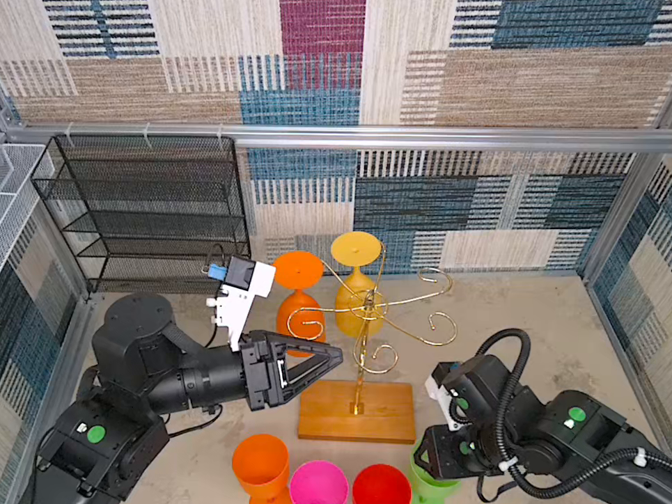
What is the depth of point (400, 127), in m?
0.988
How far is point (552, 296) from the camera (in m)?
1.208
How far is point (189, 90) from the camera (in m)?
0.919
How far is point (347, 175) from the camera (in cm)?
107.3
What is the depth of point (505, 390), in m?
0.555
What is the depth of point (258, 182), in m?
1.084
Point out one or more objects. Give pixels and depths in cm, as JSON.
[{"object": "red plastic wine glass", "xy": [381, 493], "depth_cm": 78.0}, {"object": "pink plastic wine glass", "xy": [319, 489], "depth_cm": 81.6}, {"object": "black mesh shelf rack", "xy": [112, 195], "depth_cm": 107.7}]
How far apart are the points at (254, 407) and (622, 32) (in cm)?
86.6
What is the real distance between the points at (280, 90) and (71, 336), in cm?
71.0
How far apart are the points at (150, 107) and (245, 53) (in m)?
0.201
